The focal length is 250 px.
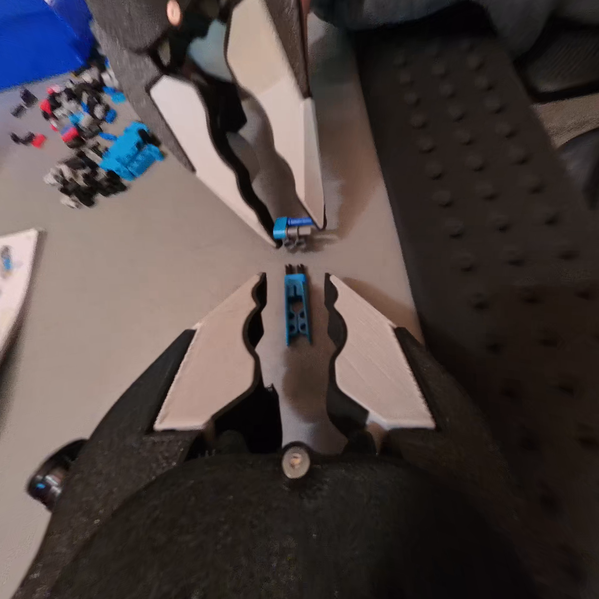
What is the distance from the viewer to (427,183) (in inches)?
6.29

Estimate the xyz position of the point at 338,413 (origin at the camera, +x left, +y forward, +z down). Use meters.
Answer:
(-0.012, 0.075, 0.034)

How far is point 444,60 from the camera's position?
0.19 m

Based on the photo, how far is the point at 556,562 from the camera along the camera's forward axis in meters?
0.10

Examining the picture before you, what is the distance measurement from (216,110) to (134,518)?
0.547ft

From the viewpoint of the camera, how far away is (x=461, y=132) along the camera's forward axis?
0.542ft

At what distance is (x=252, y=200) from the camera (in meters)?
0.15

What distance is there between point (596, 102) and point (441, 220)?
0.17 m

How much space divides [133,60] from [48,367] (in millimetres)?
204

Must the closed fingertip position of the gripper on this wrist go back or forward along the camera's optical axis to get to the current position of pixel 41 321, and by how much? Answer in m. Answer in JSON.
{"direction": "forward", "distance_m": 0.045}

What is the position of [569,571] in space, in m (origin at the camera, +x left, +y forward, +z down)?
(-0.104, 0.097, 0.104)

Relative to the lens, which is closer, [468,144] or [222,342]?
[222,342]

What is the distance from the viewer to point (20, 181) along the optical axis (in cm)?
25.8

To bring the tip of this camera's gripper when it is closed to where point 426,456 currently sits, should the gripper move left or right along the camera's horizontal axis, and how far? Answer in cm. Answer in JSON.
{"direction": "right", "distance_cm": 2.8}

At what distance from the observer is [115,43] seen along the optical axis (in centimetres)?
11.9

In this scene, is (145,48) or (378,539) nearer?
(378,539)

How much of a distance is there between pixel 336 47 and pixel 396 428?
328 millimetres

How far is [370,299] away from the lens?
16.2 centimetres

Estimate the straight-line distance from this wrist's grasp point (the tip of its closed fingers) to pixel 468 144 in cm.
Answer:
13.8

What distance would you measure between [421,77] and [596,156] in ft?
0.43

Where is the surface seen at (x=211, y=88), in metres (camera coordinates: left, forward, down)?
(0.047, 0.133, -0.111)

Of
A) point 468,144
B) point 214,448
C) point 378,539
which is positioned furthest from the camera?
point 468,144

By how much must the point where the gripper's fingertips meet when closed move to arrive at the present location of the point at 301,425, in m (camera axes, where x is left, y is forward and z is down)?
(-0.001, -0.007, 0.088)

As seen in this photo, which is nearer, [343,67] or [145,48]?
[145,48]

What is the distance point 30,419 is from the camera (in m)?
0.17

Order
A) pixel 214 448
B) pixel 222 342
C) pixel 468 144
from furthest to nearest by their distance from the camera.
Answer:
pixel 468 144
pixel 222 342
pixel 214 448

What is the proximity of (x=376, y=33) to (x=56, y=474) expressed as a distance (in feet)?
1.24
